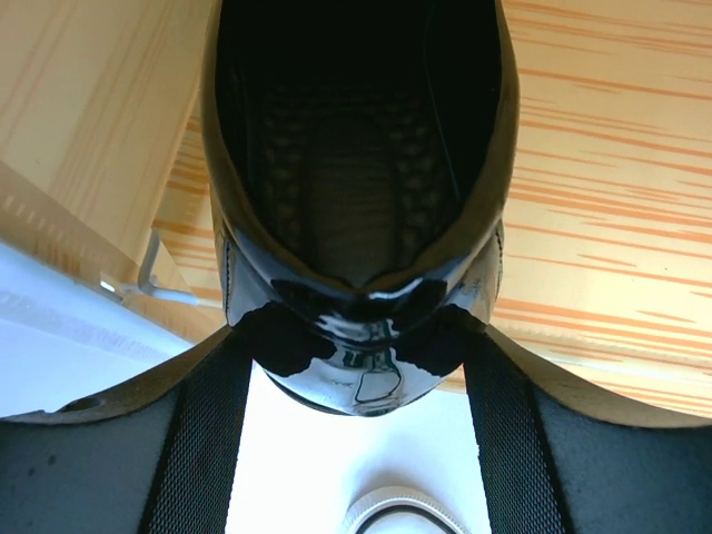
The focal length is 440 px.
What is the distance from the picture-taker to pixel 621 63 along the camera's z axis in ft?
0.686

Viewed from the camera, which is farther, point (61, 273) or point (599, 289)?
point (599, 289)

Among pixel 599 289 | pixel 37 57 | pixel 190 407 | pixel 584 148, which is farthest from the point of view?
pixel 584 148

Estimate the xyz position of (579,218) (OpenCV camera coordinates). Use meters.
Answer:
(0.090, -0.021, 0.180)

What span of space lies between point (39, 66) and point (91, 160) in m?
0.032

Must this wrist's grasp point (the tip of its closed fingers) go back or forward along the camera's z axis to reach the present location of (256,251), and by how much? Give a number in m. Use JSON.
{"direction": "back", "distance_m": 0.048}

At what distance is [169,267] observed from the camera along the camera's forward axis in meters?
0.172

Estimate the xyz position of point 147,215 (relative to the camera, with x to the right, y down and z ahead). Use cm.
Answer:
(-8.7, -2.2, 17.5)

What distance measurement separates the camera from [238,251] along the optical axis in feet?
0.347

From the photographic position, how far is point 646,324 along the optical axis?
6.55 inches

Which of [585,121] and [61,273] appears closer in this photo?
[61,273]

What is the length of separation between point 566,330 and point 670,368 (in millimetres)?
40

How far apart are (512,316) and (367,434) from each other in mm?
162

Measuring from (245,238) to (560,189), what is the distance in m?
0.142

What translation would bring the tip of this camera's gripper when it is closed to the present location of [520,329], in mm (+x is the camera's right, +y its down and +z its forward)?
(61, 4, 15)

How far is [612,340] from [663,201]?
69 mm

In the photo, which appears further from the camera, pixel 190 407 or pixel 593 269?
pixel 593 269

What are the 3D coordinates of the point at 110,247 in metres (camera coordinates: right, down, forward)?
(-0.091, -0.008, 0.156)

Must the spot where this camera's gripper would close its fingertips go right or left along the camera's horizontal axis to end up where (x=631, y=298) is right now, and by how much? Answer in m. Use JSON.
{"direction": "right", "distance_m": 0.107}

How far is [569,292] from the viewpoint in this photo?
0.556 feet

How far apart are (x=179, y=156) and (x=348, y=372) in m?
0.129

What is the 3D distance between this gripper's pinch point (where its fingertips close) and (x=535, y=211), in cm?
9.1

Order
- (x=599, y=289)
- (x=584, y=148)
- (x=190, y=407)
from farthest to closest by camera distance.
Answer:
(x=584, y=148) > (x=599, y=289) > (x=190, y=407)

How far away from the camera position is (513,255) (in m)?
0.173

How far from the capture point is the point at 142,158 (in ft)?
0.558

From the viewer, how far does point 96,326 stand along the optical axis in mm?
150

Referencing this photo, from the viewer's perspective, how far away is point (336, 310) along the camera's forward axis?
9.8 centimetres
